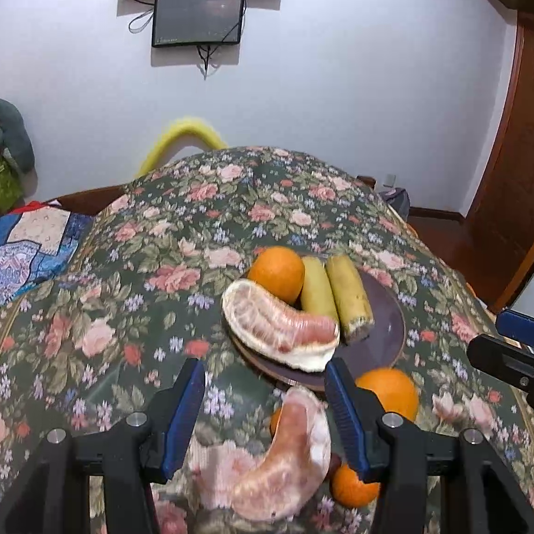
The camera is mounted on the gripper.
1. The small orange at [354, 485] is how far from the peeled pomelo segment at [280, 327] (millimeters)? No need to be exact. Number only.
146
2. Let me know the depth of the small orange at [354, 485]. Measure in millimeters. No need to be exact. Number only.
153
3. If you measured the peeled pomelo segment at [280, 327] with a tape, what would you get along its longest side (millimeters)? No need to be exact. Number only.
113
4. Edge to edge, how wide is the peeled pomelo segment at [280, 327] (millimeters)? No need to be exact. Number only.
51
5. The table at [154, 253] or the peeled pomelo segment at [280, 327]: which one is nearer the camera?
peeled pomelo segment
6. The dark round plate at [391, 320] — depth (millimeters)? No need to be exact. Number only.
297
